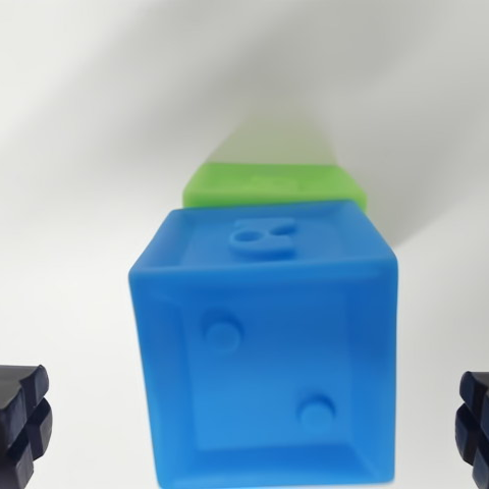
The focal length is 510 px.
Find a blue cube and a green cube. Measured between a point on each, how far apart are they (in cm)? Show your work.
Blue cube: at (267, 303), depth ≈ 10.6 cm
Green cube: at (219, 183), depth ≈ 16.5 cm
Difference in the image plane ≈ 3.5 cm
Depth difference = 16.5 − 10.6 = 5.9 cm
Total distance = √(difference in the image plane² + depth difference²) = √(3.5² + 5.9²) = 6.9 cm
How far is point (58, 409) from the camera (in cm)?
23.6
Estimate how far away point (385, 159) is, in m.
0.199
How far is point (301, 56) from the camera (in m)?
0.188
